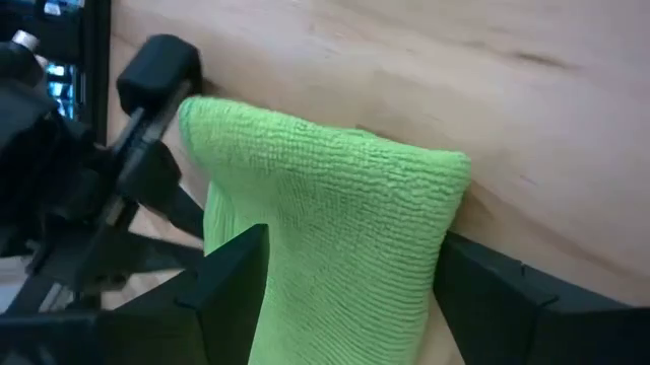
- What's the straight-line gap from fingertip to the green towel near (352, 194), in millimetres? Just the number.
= 16
